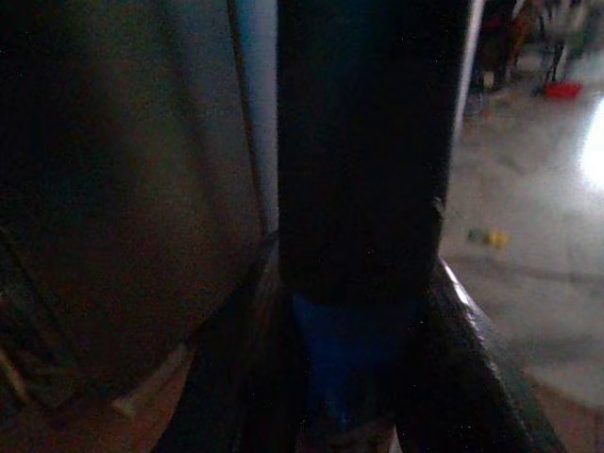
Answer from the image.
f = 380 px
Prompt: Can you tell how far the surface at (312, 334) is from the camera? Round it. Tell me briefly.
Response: It's about 6 cm away.

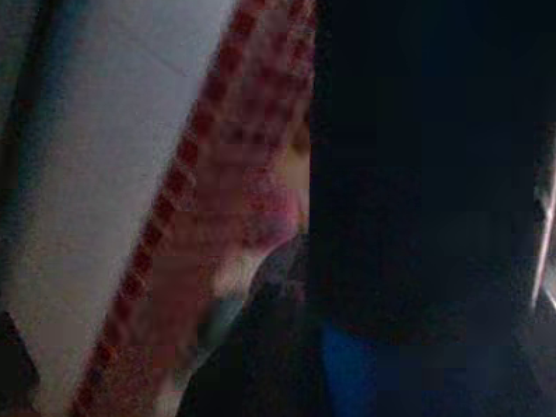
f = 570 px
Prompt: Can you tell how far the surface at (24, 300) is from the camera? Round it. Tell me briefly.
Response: It's about 105 cm away.

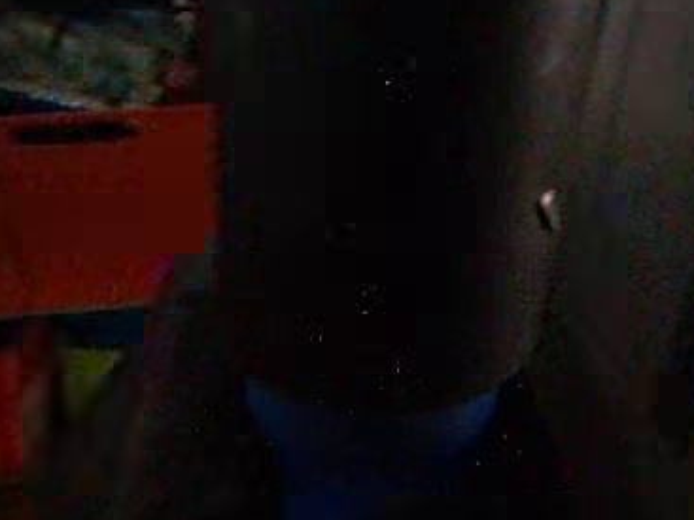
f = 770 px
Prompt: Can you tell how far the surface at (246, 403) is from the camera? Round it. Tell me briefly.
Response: It's about 6 cm away.

